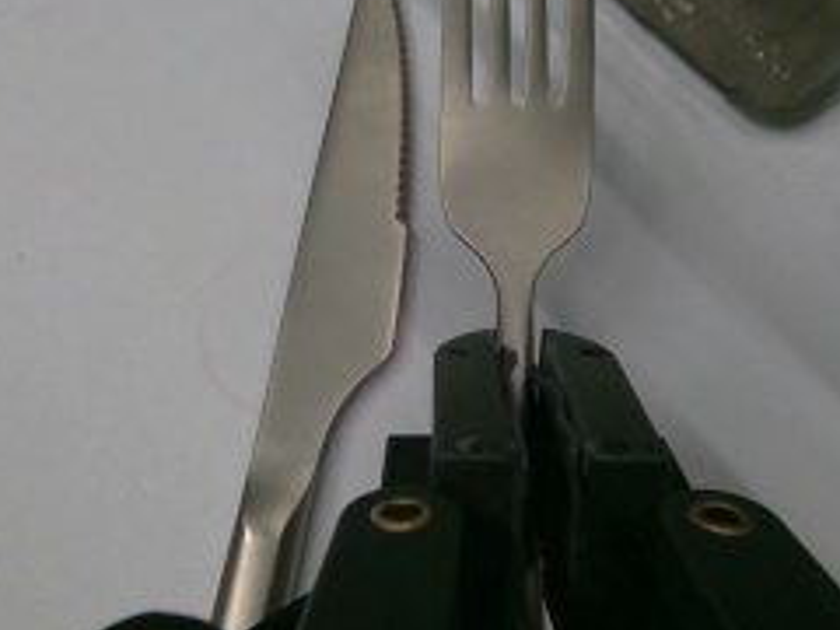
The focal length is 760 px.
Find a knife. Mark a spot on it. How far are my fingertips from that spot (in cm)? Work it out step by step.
Where the fingertips would meet: pixel (500, 380), depth ≈ 11.2 cm
Knife: pixel (334, 313), depth ≈ 13.8 cm
Ahead = object depth - fingertip depth = 13.8 - 11.2 = 2.6 cm
Right of the fingertips ≈ -2.8 cm
Down from the fingertips ≈ -1.1 cm
Total distance = √(ahead² + right² + down²) = √(2.6² + (-2.8)² + (-1.1)²) = 4.0 cm
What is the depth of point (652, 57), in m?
0.156
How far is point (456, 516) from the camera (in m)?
0.069
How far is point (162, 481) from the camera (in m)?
0.132
